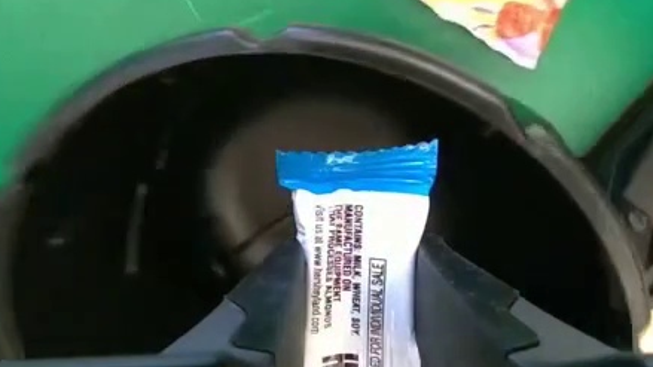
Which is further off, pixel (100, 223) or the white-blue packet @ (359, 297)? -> pixel (100, 223)
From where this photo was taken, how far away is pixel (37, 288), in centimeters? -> 15.4 centimeters
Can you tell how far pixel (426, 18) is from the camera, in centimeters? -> 21.7 centimeters
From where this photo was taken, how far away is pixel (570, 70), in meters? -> 0.222 meters
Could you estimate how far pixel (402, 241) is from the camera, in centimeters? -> 9.8 centimeters
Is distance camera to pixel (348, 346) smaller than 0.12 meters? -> yes
